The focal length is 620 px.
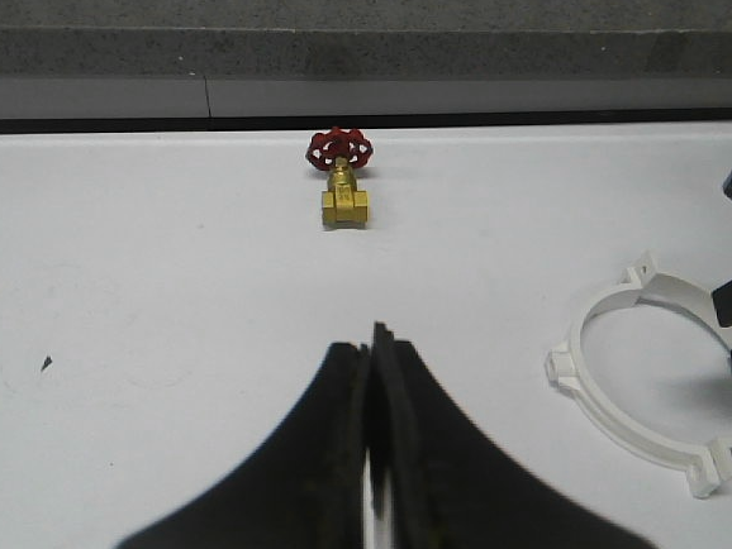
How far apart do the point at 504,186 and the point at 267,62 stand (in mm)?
217

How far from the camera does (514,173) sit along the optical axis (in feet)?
1.694

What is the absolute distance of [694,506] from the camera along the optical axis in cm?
34.1

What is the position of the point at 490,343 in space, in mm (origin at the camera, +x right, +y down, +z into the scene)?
(81, 45, 407)

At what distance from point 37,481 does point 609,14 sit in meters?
0.513

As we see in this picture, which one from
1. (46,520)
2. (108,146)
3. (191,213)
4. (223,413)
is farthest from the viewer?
(108,146)

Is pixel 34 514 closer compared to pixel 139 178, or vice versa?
pixel 34 514

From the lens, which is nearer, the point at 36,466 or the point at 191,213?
the point at 36,466

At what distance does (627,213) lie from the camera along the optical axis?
0.488 metres

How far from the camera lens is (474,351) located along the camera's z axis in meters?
0.402

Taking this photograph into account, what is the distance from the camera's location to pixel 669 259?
0.458 m

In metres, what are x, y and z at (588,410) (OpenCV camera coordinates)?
(0.131, 0.080, 0.373)

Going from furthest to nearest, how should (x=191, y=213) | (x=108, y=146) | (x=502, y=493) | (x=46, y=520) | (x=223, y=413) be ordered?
1. (x=108, y=146)
2. (x=191, y=213)
3. (x=223, y=413)
4. (x=46, y=520)
5. (x=502, y=493)

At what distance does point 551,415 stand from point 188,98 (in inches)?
14.89

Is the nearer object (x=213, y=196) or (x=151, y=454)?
(x=151, y=454)

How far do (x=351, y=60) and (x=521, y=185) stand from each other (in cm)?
17.3

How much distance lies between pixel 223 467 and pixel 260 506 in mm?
297

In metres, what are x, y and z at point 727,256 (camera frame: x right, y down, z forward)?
(0.267, -0.014, 0.461)

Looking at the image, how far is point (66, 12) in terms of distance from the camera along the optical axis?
1.518ft

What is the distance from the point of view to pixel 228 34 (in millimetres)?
471

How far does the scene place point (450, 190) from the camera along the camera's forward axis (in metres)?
0.501

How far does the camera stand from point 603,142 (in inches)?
21.53

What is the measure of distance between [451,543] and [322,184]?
45.5 cm
